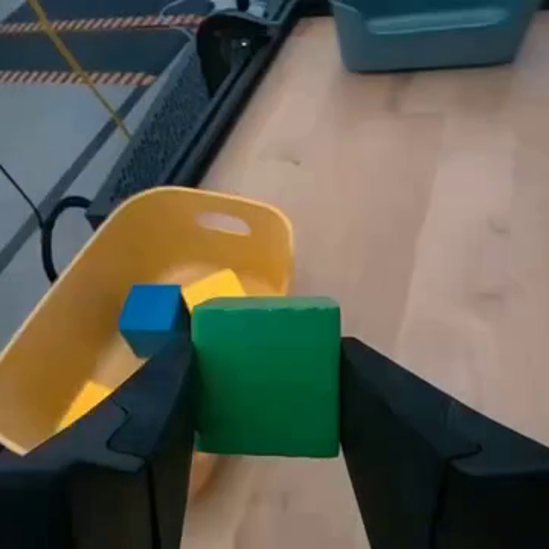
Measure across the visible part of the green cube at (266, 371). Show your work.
Real size: about 3.0 cm
Edge pixels: (266, 298), (266, 455)
Size in pixels = 455 - 298 = 157 px
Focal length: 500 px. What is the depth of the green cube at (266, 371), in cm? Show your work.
Distance from the camera = focal length * real size / size in pixels = 500 * 3.0 / 157 = 9.6 cm
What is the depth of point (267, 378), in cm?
9.4
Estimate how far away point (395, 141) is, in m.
0.347
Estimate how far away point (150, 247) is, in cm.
28.7
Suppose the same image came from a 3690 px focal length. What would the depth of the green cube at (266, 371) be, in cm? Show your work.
Distance from the camera = focal length * real size / size in pixels = 3690 * 3.0 / 157 = 70.5 cm
